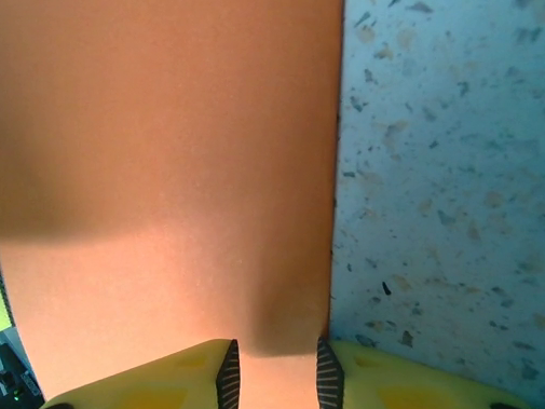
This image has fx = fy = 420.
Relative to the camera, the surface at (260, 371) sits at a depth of 103 mm.
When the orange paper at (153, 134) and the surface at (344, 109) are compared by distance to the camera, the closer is the surface at (344, 109).
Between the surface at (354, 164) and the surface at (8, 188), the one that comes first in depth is the surface at (354, 164).
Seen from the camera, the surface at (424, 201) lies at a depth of 66 mm.
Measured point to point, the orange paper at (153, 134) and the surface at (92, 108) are 19 mm apart.
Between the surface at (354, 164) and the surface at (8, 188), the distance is 101 mm.
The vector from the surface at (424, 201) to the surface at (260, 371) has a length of 61 mm.
